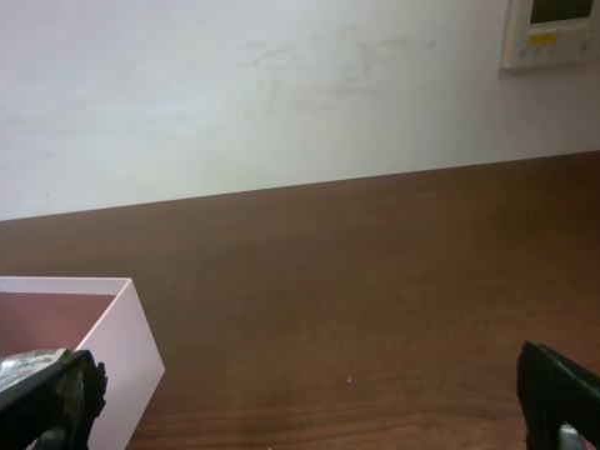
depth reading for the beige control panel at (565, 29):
53.9 cm
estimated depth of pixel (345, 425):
27.0 cm
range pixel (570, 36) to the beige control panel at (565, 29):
1.4 cm
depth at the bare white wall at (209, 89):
55.6 cm
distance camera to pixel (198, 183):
61.9 cm
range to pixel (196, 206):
59.6 cm
